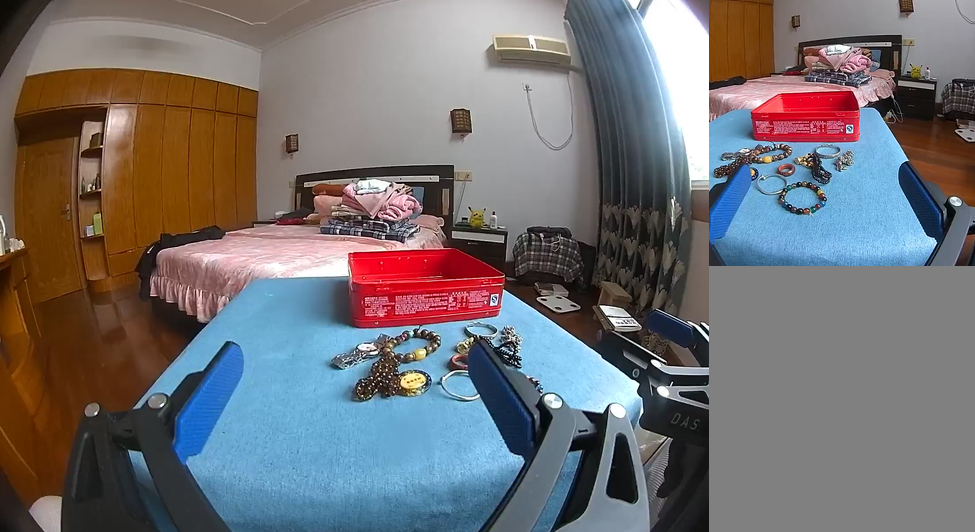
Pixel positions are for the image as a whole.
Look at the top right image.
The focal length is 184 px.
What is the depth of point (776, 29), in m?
3.771
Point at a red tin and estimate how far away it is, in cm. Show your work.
Location: (805, 121)
Edge pixels: (751, 116), (860, 116)
Span in the image = 860 - 751 = 109 px
Real span ≈ 24.0 cm
Distance = focal length * real span / span in the image = 184 * 24.0 / 109 = 40.5 cm
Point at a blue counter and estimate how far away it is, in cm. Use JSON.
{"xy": [854, 221], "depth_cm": 18.2}
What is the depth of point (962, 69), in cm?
183.5
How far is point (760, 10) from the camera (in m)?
3.418
